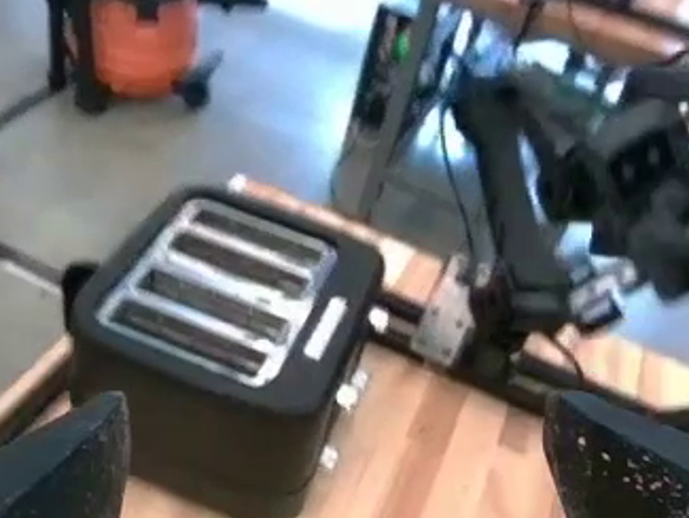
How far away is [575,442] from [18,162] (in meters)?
2.65

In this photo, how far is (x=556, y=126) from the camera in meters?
0.71

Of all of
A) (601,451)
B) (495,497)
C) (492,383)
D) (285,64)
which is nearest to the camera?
(601,451)

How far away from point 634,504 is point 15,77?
323.5 cm

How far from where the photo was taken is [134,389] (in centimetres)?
52.9

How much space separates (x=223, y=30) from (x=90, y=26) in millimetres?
1029

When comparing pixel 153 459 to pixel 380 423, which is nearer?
pixel 153 459

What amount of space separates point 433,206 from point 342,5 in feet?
6.03

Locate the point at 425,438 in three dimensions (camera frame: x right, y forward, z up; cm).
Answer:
(8.3, 72.4, -18.9)

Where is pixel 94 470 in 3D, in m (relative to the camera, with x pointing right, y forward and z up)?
(-0.033, 0.085, -0.028)

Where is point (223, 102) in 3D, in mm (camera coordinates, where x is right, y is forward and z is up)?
(-538, 3024, 681)

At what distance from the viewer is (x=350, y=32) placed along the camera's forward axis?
12.453 ft

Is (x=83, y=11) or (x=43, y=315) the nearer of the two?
(x=43, y=315)

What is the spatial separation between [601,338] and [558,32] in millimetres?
1258

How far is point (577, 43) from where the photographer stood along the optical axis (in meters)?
1.89

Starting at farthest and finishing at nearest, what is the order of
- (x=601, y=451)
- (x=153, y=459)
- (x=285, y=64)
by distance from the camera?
(x=285, y=64), (x=153, y=459), (x=601, y=451)

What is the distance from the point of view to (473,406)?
2.539 feet

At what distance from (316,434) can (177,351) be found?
0.415 ft

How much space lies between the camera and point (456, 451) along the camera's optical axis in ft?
2.37

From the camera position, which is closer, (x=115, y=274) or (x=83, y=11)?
(x=115, y=274)

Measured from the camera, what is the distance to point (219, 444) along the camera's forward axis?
1.746ft

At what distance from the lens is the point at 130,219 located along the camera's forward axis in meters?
2.30

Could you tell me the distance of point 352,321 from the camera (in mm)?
587
